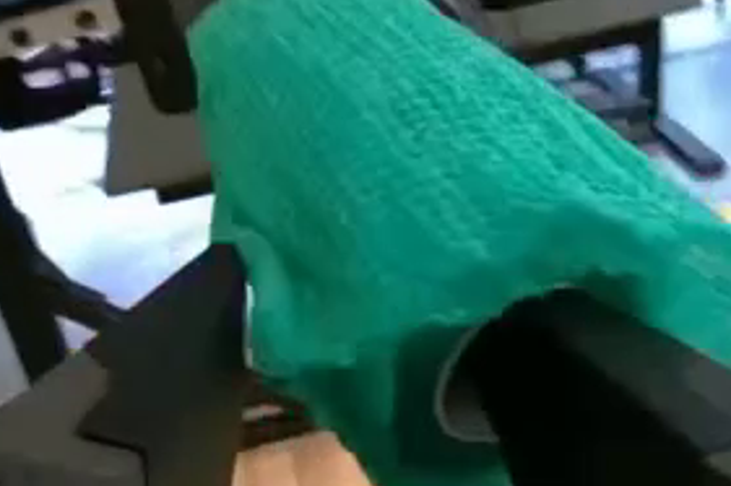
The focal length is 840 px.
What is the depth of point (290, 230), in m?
0.104
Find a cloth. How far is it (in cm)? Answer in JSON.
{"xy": [433, 196], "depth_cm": 9.2}
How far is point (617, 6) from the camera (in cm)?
110.5
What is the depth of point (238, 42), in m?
0.127
